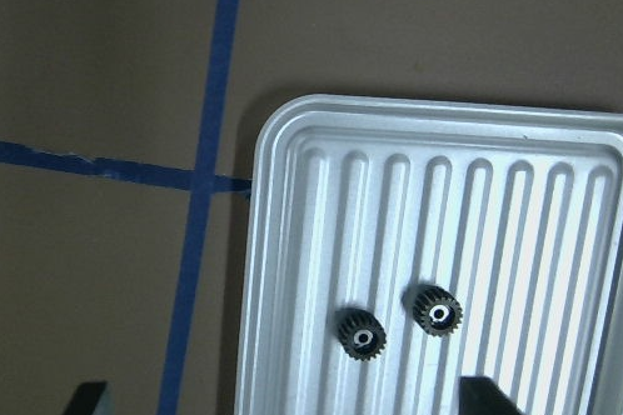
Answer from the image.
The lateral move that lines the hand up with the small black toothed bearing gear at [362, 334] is 49 millimeters to the right.
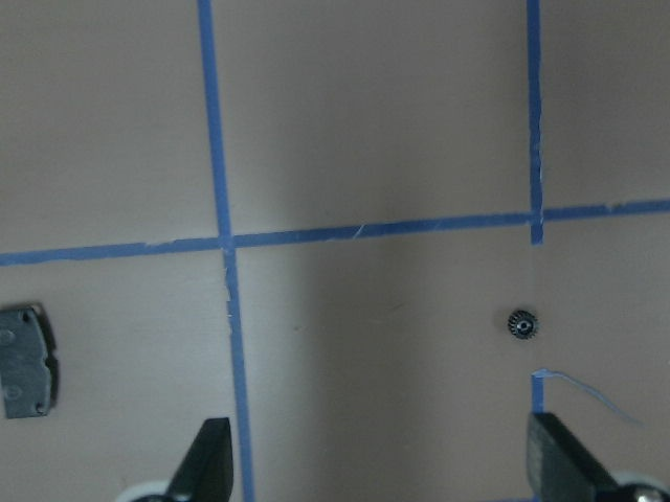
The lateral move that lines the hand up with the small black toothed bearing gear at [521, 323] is 132 millimeters to the right.
